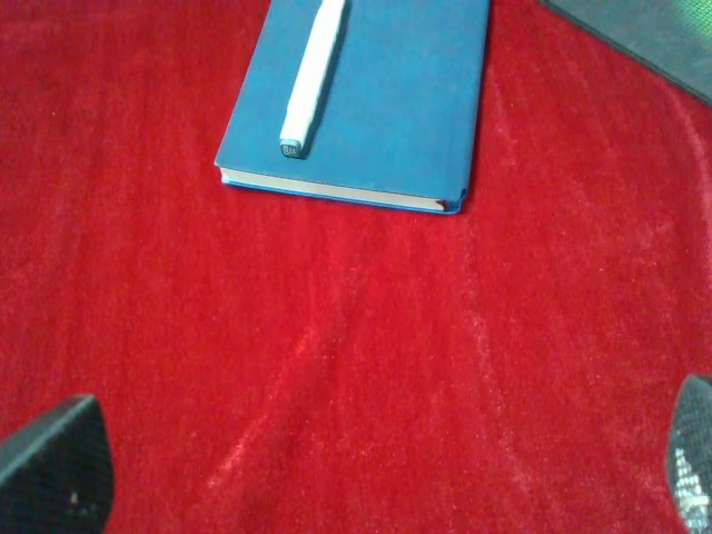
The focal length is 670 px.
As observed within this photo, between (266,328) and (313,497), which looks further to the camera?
(266,328)

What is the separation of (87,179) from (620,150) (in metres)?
0.35

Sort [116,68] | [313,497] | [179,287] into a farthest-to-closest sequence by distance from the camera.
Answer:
1. [116,68]
2. [179,287]
3. [313,497]

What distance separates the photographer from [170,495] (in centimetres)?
33.7

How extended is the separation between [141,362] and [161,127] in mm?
172

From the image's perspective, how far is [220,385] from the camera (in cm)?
36.6

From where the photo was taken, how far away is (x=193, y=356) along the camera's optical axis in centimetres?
37.5

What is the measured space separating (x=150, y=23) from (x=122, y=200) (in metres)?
0.17

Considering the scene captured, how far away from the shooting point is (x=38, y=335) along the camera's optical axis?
1.256 ft

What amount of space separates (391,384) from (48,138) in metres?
0.29

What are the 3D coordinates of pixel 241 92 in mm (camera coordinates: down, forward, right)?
(-113, 453, -76)

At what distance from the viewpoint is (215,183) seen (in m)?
0.44

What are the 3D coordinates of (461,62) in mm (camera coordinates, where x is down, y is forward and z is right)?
(-138, 469, 73)

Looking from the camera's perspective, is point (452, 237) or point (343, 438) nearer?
point (343, 438)

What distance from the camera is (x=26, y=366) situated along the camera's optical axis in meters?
0.37

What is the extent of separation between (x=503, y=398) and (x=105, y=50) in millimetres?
375

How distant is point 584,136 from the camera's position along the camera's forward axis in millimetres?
452

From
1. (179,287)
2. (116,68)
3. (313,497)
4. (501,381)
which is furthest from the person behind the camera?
(116,68)

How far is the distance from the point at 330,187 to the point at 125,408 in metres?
0.17

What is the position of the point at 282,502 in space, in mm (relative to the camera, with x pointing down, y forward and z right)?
(118, 335, -36)

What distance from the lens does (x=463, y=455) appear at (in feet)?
1.13

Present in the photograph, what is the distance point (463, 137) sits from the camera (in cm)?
43.4

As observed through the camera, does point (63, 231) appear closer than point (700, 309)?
No
